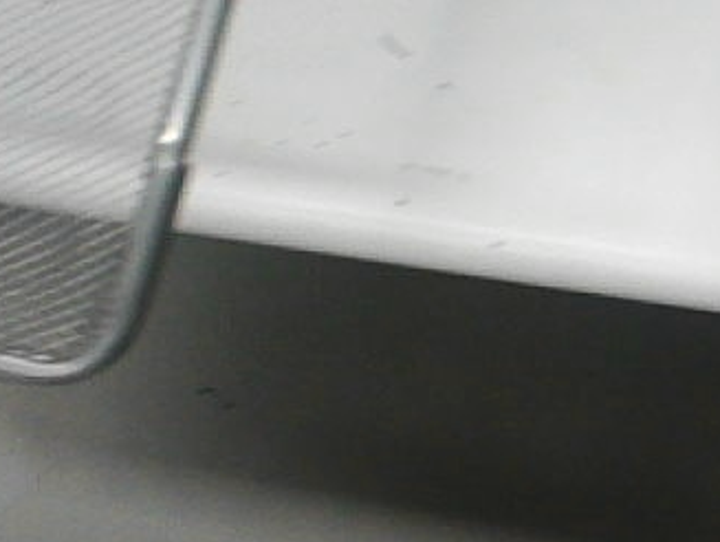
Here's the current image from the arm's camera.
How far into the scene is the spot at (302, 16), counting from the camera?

Depth: 34.0 cm.

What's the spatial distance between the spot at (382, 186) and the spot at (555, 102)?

They're about 5.6 cm apart.

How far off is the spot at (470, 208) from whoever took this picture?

It's 31.0 cm away.

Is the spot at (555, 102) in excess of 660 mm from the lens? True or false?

False.

